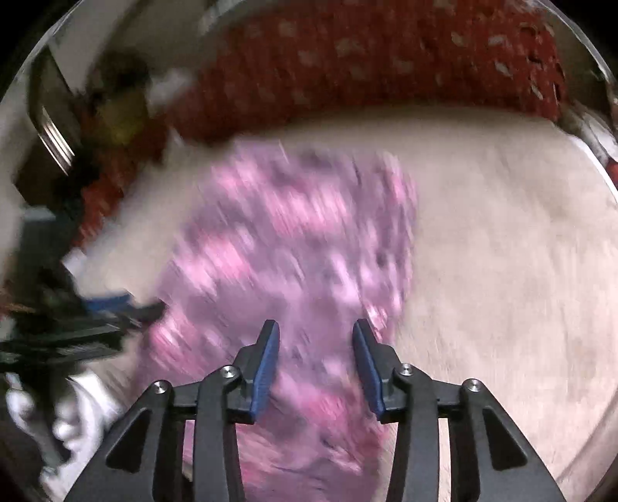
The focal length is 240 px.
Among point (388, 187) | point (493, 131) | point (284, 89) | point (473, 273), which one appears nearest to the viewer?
point (473, 273)

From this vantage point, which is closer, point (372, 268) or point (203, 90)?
point (372, 268)

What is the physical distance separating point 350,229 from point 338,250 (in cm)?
1.9

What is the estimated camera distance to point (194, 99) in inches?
18.84

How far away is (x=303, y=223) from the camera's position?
0.17 metres

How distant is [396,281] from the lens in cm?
13.5

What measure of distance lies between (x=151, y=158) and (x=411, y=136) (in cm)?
90.7

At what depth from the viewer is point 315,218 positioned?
16.5 centimetres

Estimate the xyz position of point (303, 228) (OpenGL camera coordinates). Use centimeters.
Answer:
(-0.6, 2.5, -16.3)

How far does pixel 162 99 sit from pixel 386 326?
861mm

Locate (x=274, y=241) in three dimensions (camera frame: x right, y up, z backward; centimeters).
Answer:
(-2.6, 1.6, -16.4)

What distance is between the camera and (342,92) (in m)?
0.39

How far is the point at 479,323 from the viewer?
0.381 ft

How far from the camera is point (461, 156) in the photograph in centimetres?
19.1

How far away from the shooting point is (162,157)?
0.65 m

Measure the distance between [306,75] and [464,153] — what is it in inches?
14.51

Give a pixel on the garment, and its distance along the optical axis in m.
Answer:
[293, 247], 0.157 m

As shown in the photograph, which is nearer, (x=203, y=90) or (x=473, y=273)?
(x=473, y=273)
